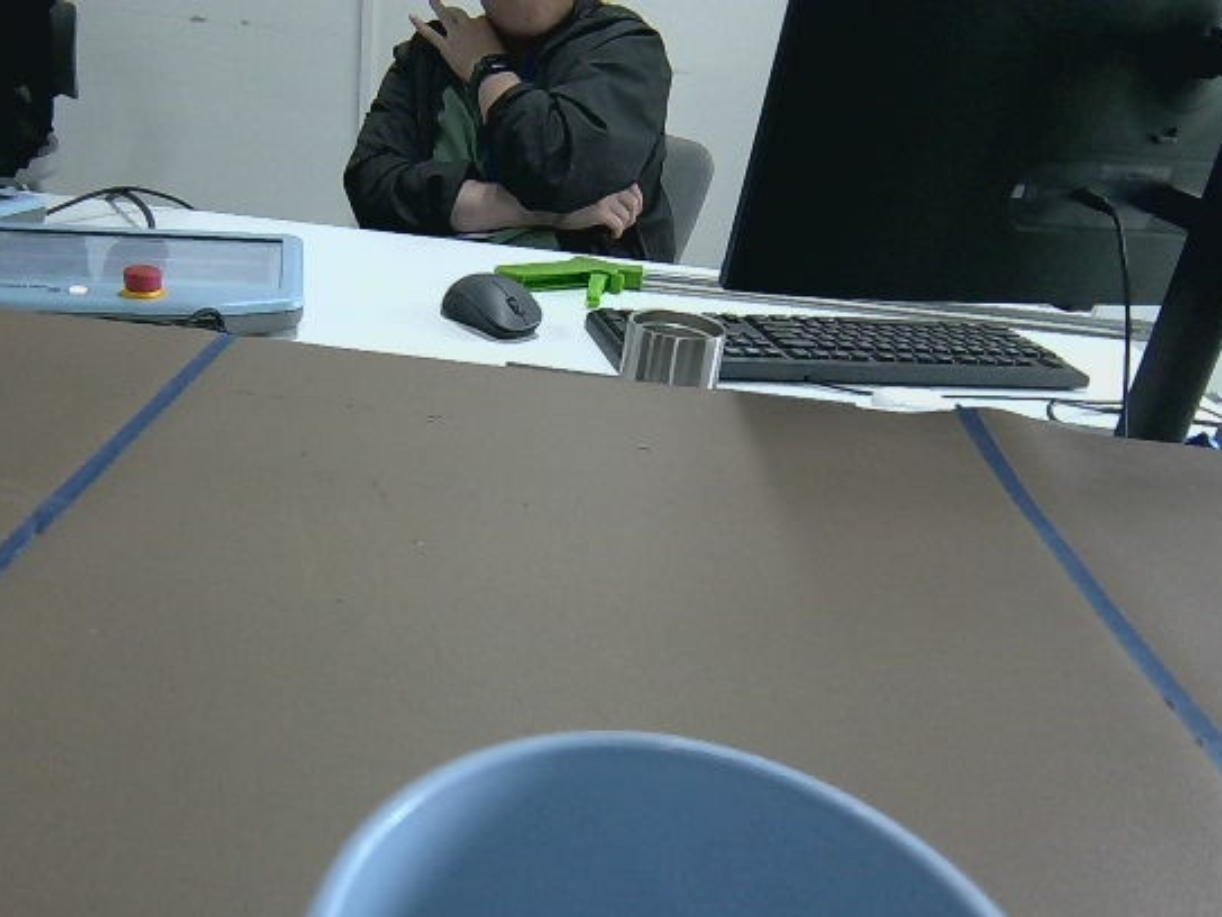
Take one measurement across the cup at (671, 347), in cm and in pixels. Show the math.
Physical size ≈ 5.4 cm
Endpoints: (625, 342), (719, 353)
Size in pixels = sqrt((719 - 625)^2 + (353 - 342)^2) = 95 px
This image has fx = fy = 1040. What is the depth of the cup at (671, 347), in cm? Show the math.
Depth = focal length * physical size / size in pixels = 1040 * 5.4 / 95 = 59.1 cm
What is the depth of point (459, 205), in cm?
131.8
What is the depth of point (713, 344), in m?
0.587
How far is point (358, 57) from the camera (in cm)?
222.0
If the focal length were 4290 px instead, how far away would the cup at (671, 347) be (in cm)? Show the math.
Depth = focal length * physical size / size in pixels = 4290 * 5.4 / 95 = 243.9 cm
